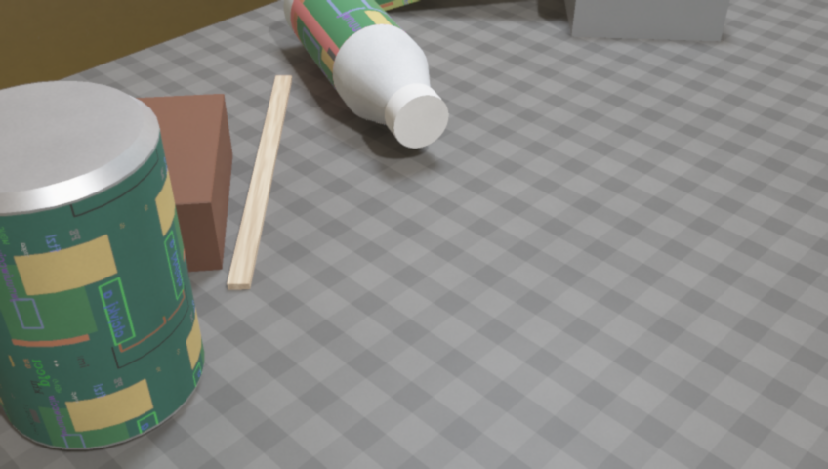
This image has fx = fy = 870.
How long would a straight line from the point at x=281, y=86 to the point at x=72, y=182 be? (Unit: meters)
0.279 metres
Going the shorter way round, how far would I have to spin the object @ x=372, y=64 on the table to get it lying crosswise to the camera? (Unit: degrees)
67°
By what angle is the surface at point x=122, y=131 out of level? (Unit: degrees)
0°
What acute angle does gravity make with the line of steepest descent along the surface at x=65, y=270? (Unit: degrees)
0°
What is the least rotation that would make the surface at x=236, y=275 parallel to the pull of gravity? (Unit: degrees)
90°
